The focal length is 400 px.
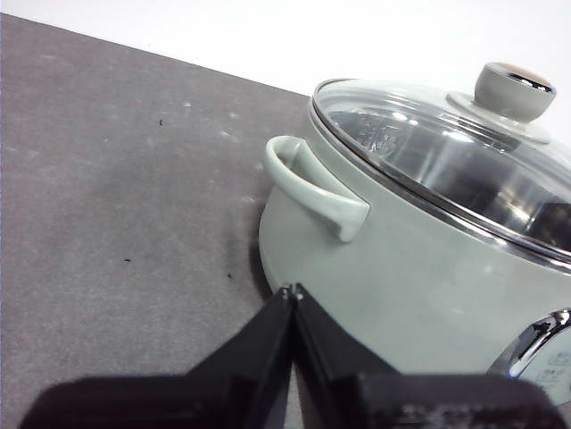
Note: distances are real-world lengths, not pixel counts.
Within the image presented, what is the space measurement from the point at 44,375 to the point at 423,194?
0.22m

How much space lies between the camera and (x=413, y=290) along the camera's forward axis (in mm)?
213

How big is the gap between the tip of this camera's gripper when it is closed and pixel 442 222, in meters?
0.10

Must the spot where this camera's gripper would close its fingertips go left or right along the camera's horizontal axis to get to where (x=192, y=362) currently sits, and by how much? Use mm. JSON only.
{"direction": "left", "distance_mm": 60}

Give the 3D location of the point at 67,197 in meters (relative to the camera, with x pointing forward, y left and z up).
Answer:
(0.328, 0.181, 0.014)

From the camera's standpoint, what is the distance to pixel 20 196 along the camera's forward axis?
1.027 ft

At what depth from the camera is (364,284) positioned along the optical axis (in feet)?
0.75

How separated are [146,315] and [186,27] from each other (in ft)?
1.90

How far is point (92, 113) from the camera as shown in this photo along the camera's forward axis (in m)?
0.45

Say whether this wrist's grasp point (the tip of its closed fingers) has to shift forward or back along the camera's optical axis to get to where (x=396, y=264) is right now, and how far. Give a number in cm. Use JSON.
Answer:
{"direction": "forward", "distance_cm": 8.1}

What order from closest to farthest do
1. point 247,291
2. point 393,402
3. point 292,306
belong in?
1. point 393,402
2. point 292,306
3. point 247,291

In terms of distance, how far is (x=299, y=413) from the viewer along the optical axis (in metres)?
0.24

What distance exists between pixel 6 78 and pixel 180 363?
413 mm

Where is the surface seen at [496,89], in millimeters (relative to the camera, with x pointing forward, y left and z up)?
(250, -125, 77)

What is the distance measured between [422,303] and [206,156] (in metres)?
0.31

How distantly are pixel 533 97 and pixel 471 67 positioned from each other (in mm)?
647

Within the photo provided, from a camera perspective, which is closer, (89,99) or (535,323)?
(535,323)

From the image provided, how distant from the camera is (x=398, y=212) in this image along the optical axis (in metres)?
0.21

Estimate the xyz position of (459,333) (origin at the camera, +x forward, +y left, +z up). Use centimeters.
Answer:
(21.1, -8.7, -6.2)

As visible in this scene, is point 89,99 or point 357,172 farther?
point 89,99

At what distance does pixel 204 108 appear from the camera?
56.2 centimetres

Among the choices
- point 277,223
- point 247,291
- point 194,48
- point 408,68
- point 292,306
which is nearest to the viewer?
point 292,306

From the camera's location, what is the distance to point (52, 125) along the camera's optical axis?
1.333 feet

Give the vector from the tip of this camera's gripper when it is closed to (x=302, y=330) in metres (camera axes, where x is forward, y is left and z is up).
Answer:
(-0.032, -0.003, -0.002)

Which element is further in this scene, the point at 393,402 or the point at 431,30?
the point at 431,30

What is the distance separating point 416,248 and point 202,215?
0.700 feet

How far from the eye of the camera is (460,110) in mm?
280
